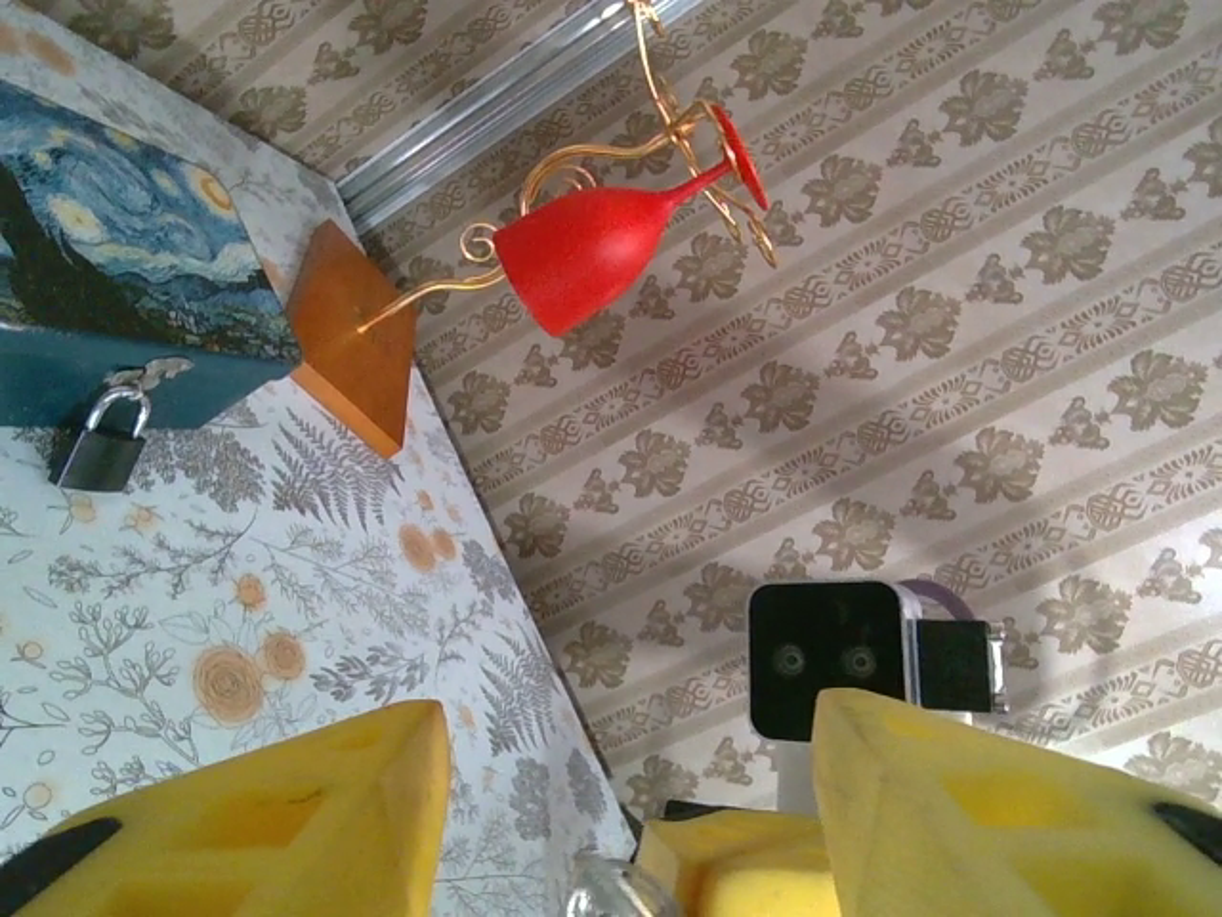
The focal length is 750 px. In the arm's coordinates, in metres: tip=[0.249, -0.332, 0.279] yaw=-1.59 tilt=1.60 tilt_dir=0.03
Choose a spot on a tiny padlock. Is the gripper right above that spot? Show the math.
Tiny padlock: at (100, 463)
Where the gripper would land: below the image
Offset right in the image ≈ -0.076 m
Offset up in the image ≈ 0.232 m
Image right, in the arm's axes = (cos(yaw), sin(yaw)) = (cos(-1.59), sin(-1.59)) = (-0.019, -1.000)
Image up, in the arm's axes = (-sin(yaw), cos(yaw)) = (1.000, -0.019)
Move = offset right × image right + offset up × image up = -0.076 × (-0.019, -1.000) + 0.232 × (1.000, -0.019) = (0.233, 0.072) m
Target = tip + move = (0.249, -0.332) + (0.233, 0.072) = (0.482, -0.260) m
Length of the move = √(0.233² + 0.072²) = 0.244 m
Lined up (within 0.02 m)? 0.244 ≥ 0.02, so no
